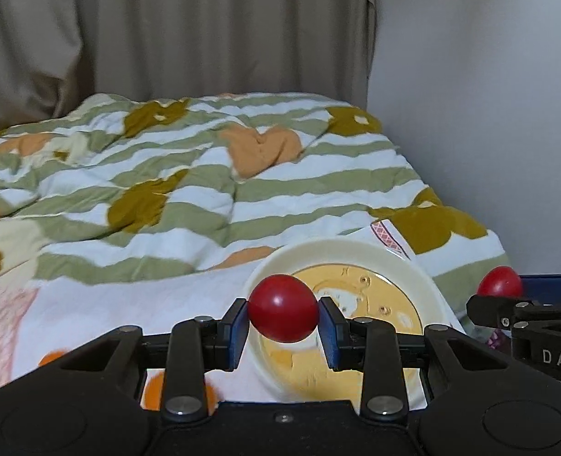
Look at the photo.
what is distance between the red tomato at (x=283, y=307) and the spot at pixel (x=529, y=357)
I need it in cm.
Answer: 10.7
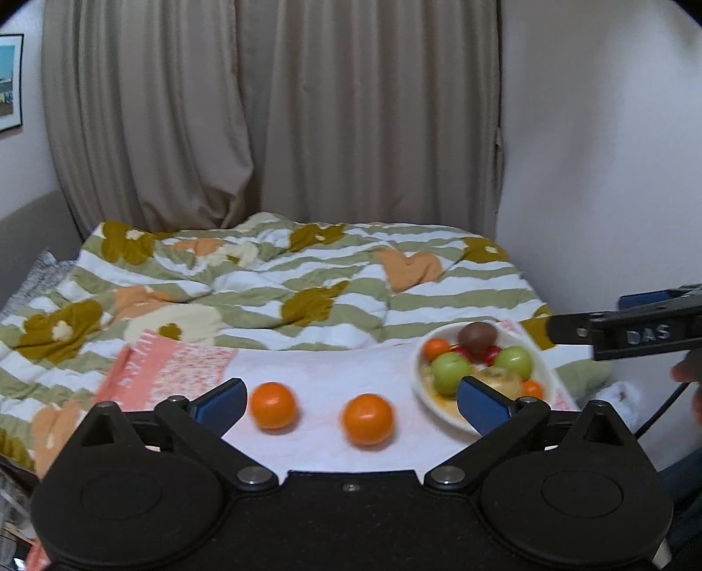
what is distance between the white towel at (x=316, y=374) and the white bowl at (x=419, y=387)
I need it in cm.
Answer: 14.2
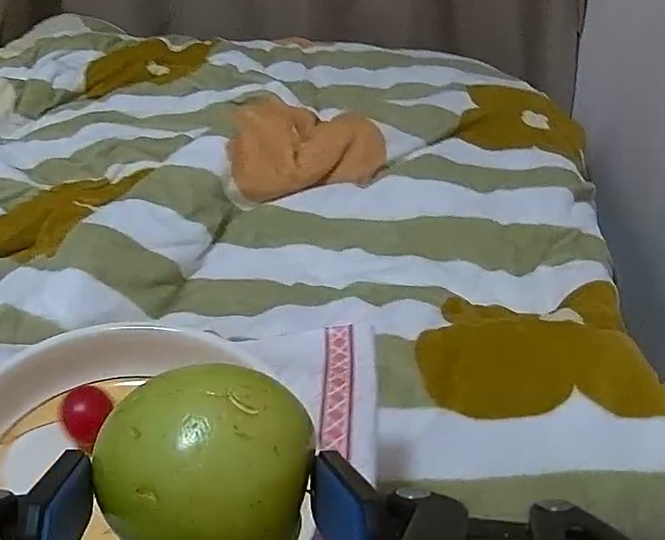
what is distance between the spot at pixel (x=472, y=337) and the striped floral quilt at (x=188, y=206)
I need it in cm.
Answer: 38.2
